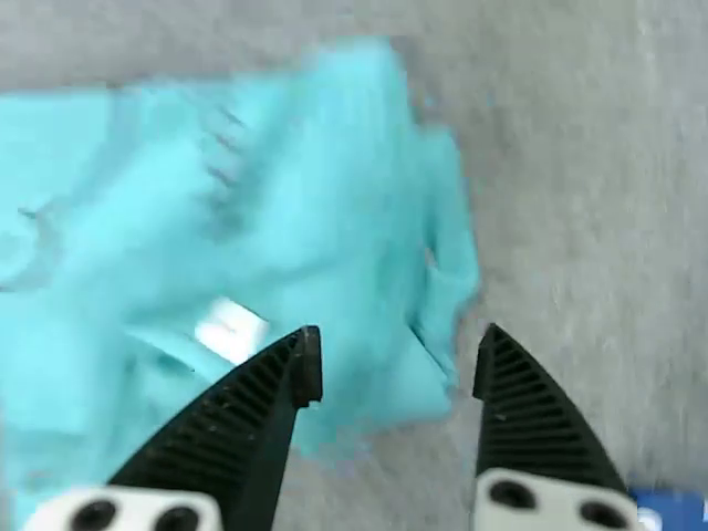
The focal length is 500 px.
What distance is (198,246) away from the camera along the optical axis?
19.3 cm

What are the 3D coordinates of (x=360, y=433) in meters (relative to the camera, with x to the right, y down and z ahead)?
(0.008, 0.074, 0.214)

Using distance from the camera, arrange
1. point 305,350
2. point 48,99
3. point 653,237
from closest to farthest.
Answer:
point 305,350
point 48,99
point 653,237

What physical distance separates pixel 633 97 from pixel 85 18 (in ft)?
0.749

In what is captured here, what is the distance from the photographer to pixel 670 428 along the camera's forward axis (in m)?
0.245

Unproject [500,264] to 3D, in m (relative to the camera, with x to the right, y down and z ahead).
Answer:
(0.069, 0.003, 0.220)

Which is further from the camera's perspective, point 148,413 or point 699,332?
point 699,332

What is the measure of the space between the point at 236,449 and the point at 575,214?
0.191 metres

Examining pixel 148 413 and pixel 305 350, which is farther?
pixel 148 413

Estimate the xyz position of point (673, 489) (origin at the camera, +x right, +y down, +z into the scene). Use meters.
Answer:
(0.165, 0.114, 0.249)

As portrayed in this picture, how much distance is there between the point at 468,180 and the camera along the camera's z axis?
0.213m

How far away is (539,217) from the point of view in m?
0.221

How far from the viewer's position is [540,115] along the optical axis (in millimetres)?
215

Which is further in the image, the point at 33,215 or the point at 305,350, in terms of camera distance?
the point at 33,215

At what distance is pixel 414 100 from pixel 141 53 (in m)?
0.107

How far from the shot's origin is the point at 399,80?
0.201 metres

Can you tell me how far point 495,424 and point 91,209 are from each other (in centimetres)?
16.1

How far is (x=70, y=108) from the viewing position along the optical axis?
0.187 meters

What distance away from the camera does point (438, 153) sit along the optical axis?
20.9cm

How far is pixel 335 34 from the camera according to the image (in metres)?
0.198

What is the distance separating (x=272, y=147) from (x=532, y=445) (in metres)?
0.145

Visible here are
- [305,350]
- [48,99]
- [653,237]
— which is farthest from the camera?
[653,237]

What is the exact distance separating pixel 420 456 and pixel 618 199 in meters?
0.144
